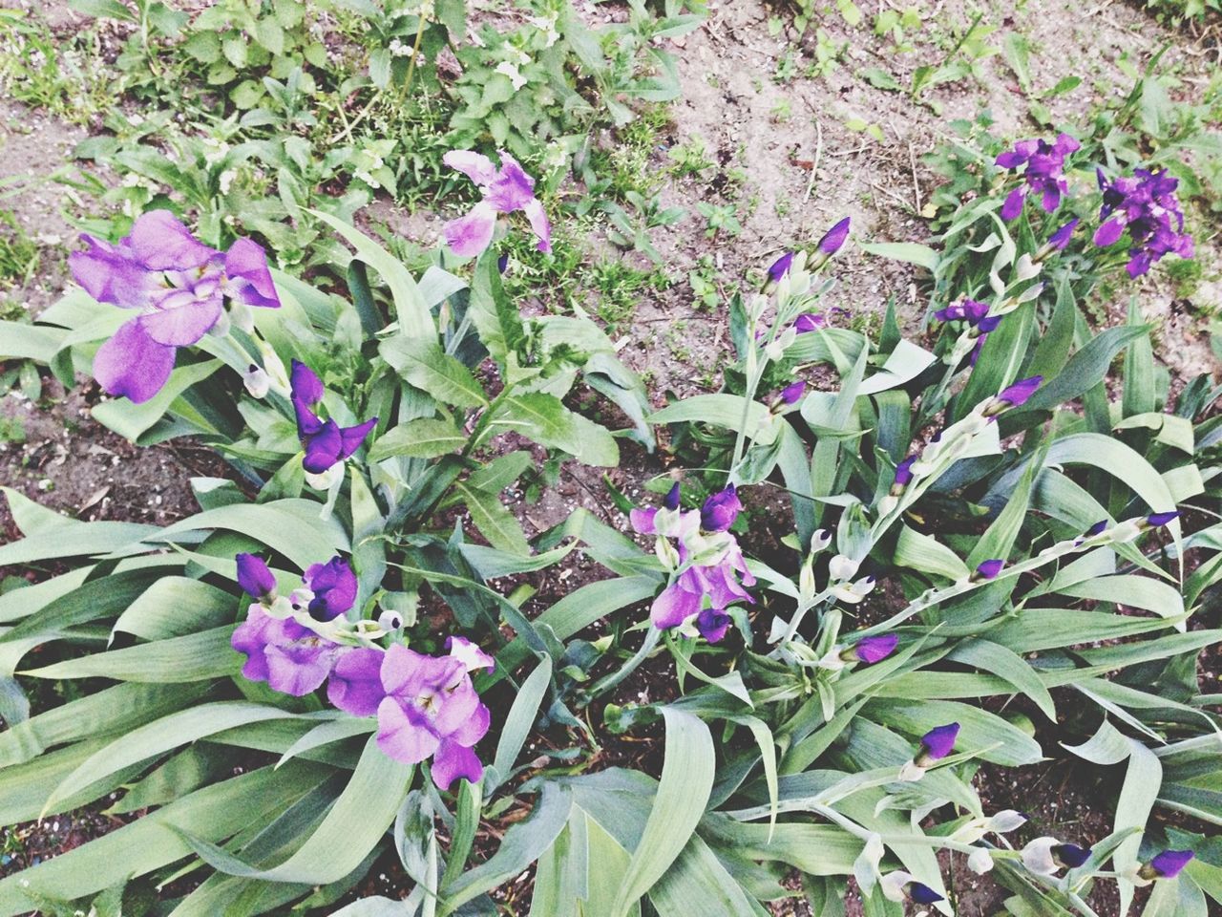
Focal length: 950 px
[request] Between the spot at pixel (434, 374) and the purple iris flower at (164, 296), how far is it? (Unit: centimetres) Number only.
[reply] 19.7
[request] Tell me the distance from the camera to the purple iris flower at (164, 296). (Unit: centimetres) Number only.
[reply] 52.9
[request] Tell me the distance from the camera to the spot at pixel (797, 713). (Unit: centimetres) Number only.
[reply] 71.5
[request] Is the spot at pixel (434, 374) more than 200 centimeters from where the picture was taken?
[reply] No
